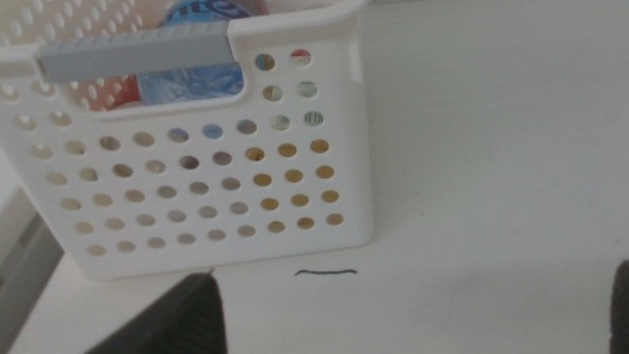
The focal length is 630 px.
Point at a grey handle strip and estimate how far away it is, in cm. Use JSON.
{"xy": [131, 51], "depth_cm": 24.4}
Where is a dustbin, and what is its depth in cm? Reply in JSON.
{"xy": [187, 179], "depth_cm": 30.1}
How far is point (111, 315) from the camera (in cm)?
33.4
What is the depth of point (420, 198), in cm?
38.4
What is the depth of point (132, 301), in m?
0.341
